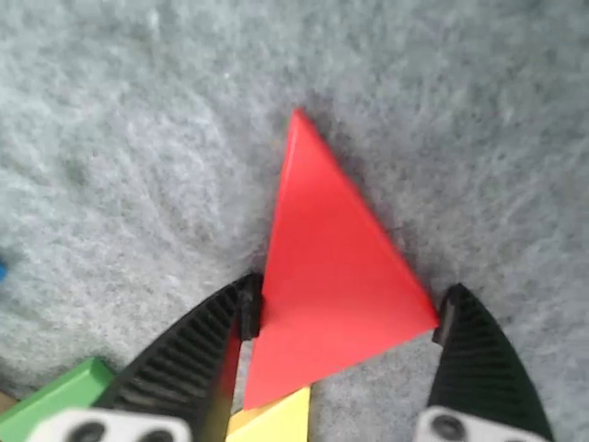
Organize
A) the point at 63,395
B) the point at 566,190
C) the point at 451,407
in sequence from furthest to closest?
1. the point at 63,395
2. the point at 566,190
3. the point at 451,407

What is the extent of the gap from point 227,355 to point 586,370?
0.11m

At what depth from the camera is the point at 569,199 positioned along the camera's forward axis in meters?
0.10

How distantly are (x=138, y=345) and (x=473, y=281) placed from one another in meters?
0.10

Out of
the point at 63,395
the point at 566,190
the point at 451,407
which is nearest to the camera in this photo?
the point at 451,407

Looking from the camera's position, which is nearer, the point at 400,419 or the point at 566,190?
the point at 566,190

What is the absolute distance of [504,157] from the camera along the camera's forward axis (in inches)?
3.75

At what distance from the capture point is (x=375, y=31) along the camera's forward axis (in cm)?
8.4

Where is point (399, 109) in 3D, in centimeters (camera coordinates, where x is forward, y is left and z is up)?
(9.1, -2.4, 2.3)

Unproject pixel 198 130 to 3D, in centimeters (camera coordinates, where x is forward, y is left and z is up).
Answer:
(9.5, 2.1, 2.0)

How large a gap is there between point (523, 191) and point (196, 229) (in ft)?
0.26

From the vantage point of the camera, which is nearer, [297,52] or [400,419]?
[297,52]

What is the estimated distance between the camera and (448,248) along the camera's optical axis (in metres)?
0.11

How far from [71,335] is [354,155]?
0.341ft

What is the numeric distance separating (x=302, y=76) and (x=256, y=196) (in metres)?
0.03

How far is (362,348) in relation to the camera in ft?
0.40

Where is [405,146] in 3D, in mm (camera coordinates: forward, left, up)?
(95, -26, 16)

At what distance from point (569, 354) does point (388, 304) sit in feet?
0.20

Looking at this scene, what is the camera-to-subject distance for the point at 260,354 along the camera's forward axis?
12.6 cm

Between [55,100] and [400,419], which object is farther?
[400,419]

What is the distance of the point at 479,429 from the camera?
0.07m

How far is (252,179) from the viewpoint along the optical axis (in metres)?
0.10

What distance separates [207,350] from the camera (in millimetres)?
92
